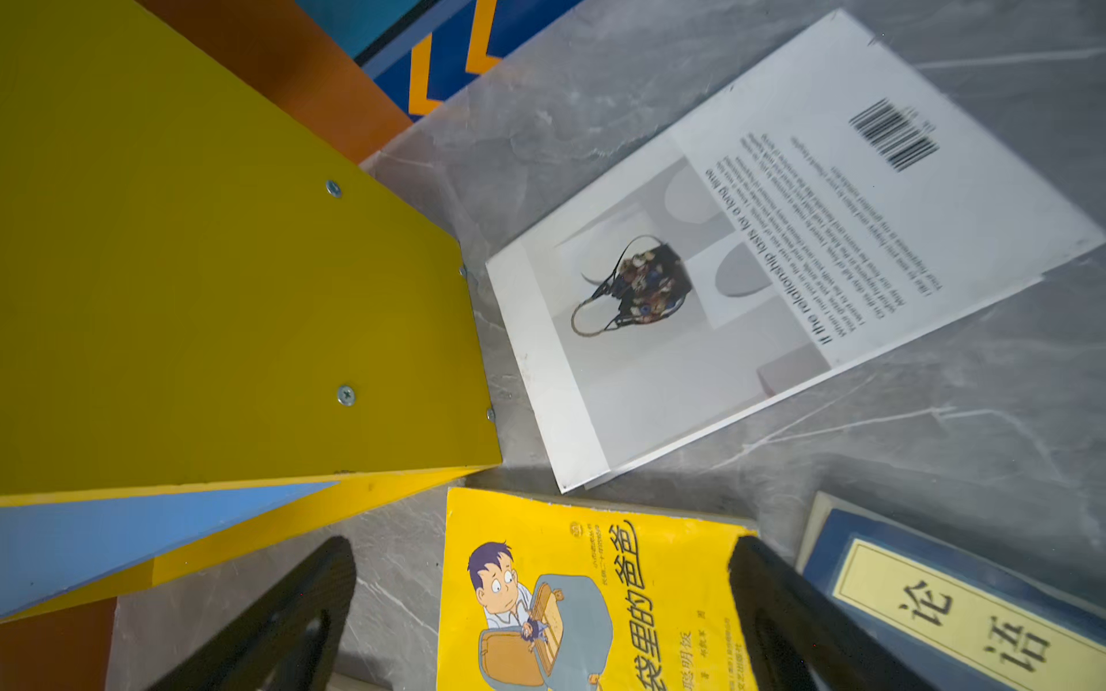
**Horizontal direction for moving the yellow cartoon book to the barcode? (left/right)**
Right.

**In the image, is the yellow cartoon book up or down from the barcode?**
Down.

